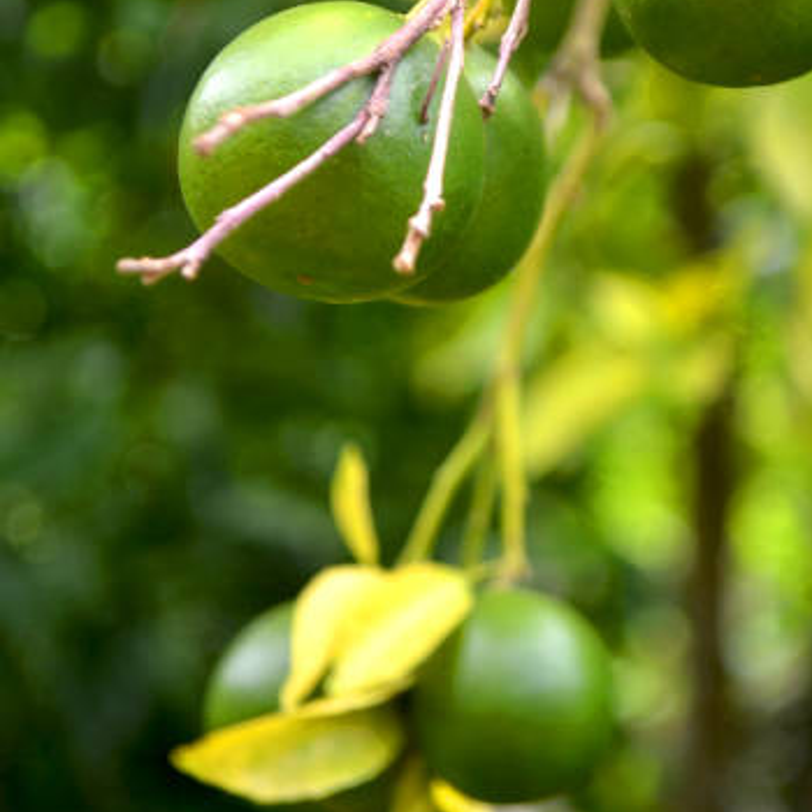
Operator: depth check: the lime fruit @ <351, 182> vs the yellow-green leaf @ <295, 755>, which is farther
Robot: yellow-green leaf
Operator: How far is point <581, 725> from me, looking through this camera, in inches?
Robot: 29.1
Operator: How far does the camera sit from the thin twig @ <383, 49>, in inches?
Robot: 19.0
